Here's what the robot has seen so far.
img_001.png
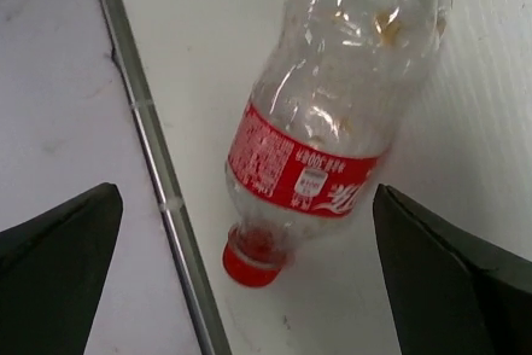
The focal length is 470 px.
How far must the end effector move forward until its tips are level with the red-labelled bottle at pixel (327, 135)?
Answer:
Roughly 0.032 m
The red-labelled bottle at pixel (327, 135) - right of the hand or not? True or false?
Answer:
True
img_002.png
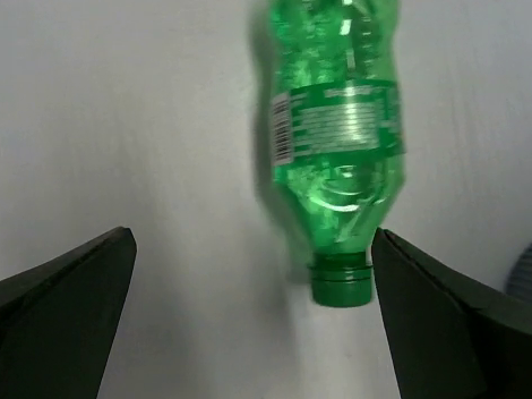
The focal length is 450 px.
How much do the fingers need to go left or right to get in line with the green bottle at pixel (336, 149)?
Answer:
Right by 0.033 m
